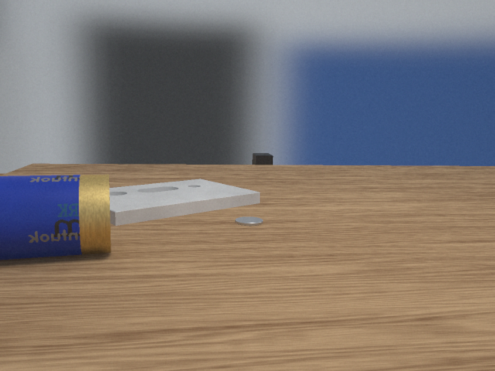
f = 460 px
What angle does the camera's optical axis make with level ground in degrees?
~9 deg

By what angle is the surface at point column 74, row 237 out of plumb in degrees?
~20 deg

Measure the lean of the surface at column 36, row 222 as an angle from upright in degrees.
~5 deg

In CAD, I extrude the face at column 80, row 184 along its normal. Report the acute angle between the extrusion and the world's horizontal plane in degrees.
~60 deg

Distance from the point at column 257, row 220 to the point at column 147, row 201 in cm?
~9 centimeters

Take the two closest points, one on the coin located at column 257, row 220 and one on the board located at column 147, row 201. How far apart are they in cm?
~4 centimeters

